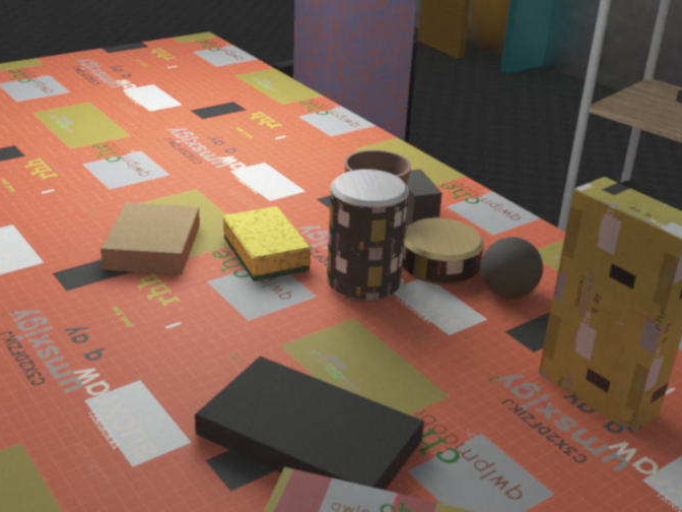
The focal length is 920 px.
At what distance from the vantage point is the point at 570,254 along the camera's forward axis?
0.736 metres

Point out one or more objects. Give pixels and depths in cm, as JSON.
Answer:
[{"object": "box", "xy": [151, 239], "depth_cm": 92.8}, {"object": "sponge", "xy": [266, 244], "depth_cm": 92.4}, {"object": "ball", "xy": [512, 267], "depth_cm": 87.1}]

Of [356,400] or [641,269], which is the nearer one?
[641,269]

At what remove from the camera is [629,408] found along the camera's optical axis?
28.95 inches

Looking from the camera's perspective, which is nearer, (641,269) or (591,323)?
(641,269)

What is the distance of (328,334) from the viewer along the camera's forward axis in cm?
84.3

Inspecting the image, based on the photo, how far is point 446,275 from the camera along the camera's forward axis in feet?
3.003

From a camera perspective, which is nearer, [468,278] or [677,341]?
[677,341]

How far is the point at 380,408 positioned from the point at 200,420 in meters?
0.140

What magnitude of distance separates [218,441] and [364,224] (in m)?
0.248

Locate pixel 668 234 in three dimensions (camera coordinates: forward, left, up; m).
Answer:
(0.658, -0.236, 0.016)

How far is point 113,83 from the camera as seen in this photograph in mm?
1365

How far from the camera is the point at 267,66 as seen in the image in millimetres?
1463

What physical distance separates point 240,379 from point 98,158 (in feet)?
1.643

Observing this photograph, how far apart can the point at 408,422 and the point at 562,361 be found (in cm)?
15.7

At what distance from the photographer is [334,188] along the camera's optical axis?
0.858m

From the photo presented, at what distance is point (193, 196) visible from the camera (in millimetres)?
1067

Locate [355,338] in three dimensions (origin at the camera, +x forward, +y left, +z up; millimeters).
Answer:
(839, -13, -75)
